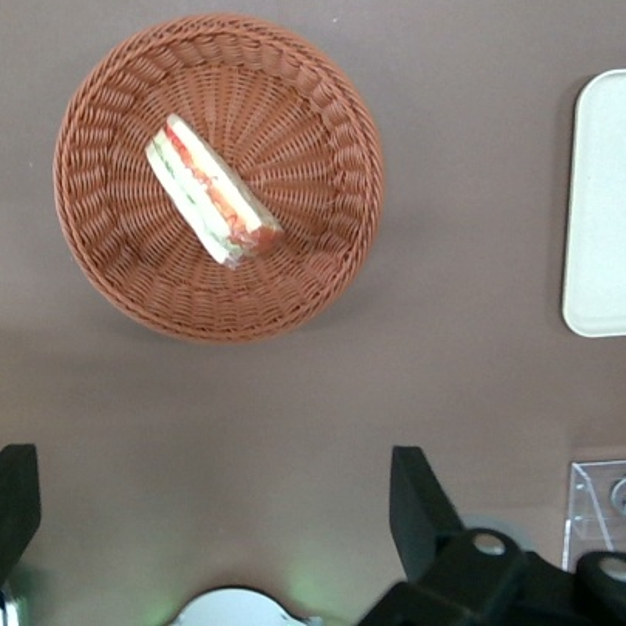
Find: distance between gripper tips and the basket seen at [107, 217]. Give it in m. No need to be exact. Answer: About 0.44 metres
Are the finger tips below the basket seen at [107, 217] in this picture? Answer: Yes
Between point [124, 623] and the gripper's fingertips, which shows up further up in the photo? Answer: The gripper's fingertips
